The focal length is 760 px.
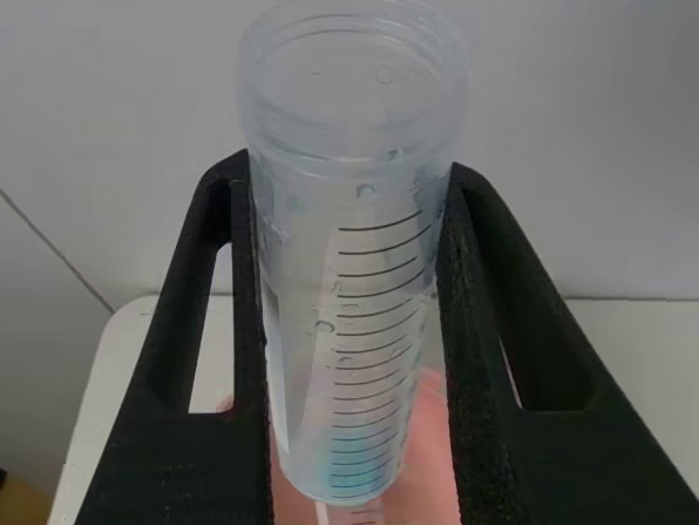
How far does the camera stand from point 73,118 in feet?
1.033

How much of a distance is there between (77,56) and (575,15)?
7.15 inches

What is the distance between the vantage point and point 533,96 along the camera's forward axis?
0.931 feet

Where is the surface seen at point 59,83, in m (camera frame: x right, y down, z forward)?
(-0.119, -0.073, 0.295)

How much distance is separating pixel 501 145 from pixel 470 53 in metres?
0.054

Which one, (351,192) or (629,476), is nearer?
(629,476)

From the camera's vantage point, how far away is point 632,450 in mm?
77

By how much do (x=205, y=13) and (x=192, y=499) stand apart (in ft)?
0.720

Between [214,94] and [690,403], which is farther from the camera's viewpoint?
[690,403]

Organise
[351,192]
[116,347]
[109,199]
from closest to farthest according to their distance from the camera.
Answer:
[351,192]
[109,199]
[116,347]

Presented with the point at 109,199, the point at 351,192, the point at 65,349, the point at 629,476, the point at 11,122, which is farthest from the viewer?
the point at 65,349

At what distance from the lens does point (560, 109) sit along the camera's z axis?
0.289 metres

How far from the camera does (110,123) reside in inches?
12.46

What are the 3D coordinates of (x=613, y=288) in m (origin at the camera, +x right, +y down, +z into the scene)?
(0.135, 0.012, 0.405)

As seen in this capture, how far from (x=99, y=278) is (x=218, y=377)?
3.90 inches

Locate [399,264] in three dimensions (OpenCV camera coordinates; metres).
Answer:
(0.007, 0.000, 0.118)

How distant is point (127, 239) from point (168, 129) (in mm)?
108

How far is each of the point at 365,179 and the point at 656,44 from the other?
0.630 feet

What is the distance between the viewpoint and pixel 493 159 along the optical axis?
31.8 centimetres

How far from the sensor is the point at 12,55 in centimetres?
28.3

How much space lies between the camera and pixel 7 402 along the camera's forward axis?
0.710 meters

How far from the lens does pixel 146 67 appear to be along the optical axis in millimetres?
284

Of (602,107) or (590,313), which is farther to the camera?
(590,313)
